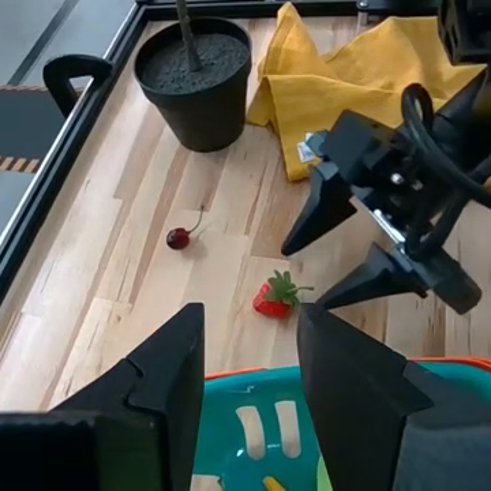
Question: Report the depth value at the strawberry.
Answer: 14.6 inches

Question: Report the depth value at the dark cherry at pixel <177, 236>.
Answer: 16.8 inches

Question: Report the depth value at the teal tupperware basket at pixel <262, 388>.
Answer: 10.4 inches

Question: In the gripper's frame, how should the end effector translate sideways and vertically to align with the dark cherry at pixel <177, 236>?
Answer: left: 2.0 inches, down: 3.1 inches

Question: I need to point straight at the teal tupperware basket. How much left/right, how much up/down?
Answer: right: 0.6 inches, down: 4.4 inches

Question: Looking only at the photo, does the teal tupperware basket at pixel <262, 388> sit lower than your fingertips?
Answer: yes

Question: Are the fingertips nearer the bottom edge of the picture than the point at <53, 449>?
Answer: no

